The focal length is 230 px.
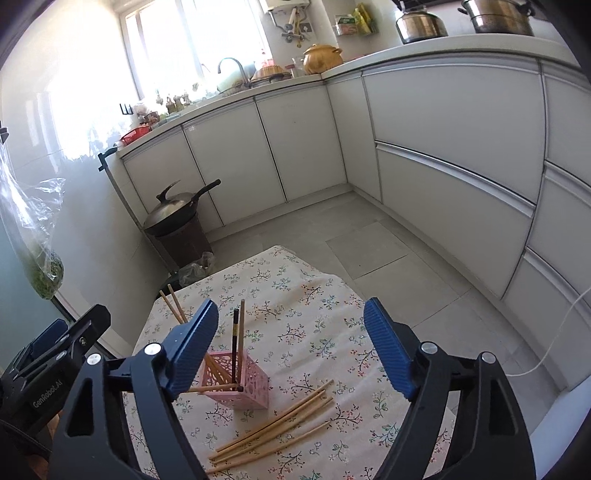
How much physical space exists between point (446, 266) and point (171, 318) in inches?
37.75

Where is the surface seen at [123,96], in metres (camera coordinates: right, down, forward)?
(-1.176, -1.035, 1.001)

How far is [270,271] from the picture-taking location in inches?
23.12

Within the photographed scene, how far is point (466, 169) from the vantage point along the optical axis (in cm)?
46.7

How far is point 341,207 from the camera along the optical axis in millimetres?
1321

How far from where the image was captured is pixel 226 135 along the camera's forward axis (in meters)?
1.062

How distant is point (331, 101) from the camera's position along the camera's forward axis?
106.6 centimetres

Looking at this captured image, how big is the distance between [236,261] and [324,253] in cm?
45.0

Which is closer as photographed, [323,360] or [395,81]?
[323,360]

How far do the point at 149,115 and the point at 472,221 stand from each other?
1.997 meters

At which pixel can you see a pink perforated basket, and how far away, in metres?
[248, 391], 0.270 metres

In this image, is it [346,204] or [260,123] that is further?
[346,204]

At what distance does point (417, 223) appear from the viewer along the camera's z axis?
0.820 metres

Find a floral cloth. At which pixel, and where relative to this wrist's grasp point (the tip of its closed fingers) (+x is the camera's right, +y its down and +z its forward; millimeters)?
(296, 295), offset (8, 78, 369)

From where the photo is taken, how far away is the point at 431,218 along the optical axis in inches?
28.28

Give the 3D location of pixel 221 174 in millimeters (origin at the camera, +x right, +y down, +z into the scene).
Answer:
(-384, -380, 1166)

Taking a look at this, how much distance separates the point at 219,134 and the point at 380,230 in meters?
0.950

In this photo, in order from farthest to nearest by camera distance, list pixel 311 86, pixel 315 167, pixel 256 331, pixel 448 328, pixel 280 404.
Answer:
pixel 315 167
pixel 311 86
pixel 448 328
pixel 256 331
pixel 280 404

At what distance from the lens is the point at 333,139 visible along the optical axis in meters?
1.212
